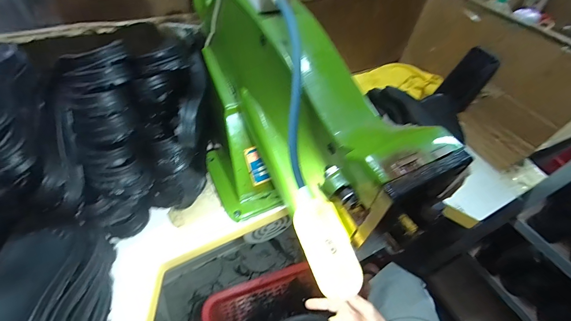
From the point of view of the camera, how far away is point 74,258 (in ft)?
1.129

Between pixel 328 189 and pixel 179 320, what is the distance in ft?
3.800

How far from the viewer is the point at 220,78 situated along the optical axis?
45.7cm

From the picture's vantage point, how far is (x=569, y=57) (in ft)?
1.911

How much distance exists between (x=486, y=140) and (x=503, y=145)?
0.127 ft

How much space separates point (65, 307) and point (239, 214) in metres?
0.272

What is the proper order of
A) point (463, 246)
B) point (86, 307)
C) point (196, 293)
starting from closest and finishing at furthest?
1. point (86, 307)
2. point (463, 246)
3. point (196, 293)

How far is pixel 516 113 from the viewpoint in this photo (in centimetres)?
65.1

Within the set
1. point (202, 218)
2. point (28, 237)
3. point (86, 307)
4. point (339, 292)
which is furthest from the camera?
point (202, 218)

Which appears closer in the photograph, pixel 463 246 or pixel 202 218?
pixel 202 218

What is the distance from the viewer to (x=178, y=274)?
1032 mm

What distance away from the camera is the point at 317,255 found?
0.696ft

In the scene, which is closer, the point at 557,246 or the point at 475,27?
the point at 557,246

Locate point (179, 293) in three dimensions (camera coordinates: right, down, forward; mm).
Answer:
(-432, 546, 1109)

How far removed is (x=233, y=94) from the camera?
447 mm

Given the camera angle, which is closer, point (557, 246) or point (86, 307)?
point (86, 307)

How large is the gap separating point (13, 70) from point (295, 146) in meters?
0.419

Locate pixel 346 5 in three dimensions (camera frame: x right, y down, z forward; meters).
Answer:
(0.174, -0.442, 0.770)

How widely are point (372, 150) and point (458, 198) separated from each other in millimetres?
627

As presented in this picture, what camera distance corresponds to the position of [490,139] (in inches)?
27.82

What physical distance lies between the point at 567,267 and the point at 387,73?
69.1cm

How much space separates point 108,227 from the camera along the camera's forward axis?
18.28 inches

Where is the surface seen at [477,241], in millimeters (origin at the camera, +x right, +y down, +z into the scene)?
(569, 240, 802)
